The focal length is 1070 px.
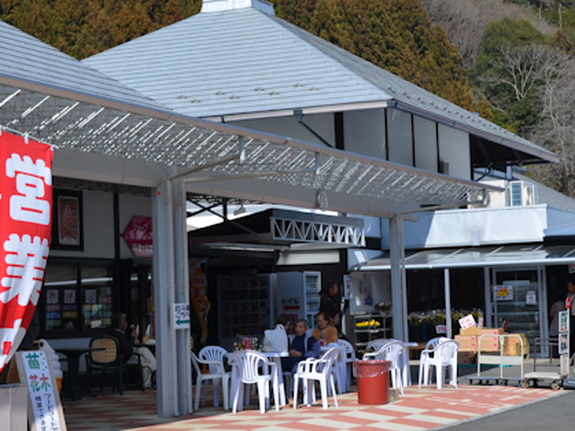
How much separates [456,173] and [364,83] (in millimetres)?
6358

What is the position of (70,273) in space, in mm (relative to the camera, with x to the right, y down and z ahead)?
(-3449, 931, 17334)

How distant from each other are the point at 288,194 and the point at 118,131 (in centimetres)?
545

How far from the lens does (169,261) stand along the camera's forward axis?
12.7 meters

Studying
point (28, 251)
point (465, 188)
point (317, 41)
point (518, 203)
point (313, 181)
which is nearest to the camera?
point (28, 251)

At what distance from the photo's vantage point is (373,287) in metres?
25.2

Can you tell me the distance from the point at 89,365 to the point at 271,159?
533 cm

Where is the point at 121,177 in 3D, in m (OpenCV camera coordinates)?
(-1.87, -0.43, 12.28)

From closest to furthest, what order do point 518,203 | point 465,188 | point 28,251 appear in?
point 28,251
point 465,188
point 518,203

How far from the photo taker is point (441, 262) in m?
23.0

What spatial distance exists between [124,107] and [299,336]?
17.5 feet

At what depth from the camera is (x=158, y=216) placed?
1273 centimetres

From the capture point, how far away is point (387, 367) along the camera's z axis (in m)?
13.5

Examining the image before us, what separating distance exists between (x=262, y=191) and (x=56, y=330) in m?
4.47

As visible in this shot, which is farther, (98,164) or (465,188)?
(465,188)

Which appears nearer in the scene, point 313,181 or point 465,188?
point 313,181

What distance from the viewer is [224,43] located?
19.8m

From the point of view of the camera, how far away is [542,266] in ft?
74.9

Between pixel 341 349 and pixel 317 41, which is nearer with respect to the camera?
pixel 341 349

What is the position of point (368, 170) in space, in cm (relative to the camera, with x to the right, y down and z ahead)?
(113, -62, 1495)

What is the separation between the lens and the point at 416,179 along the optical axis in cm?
1606

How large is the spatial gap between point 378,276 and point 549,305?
13.6 feet

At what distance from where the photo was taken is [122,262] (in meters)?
18.3
